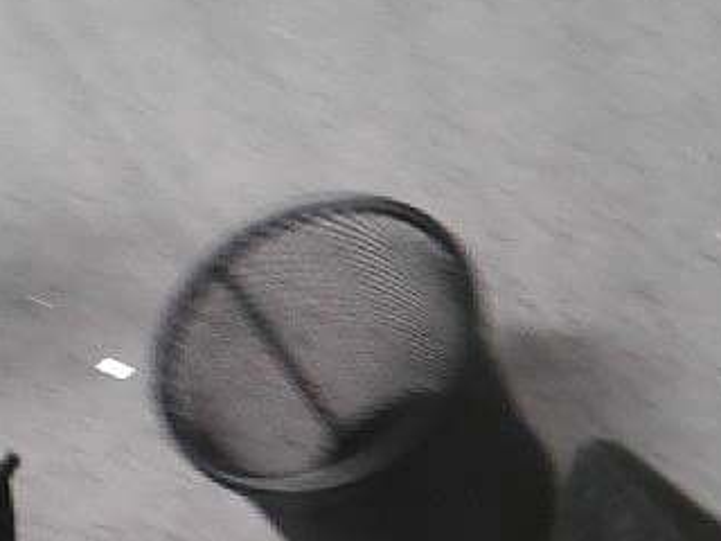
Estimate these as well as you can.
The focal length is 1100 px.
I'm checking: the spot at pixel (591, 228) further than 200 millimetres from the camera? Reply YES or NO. YES.
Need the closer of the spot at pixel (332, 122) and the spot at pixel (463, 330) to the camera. The spot at pixel (463, 330).
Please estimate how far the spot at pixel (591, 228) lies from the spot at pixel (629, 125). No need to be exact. 50 millimetres.
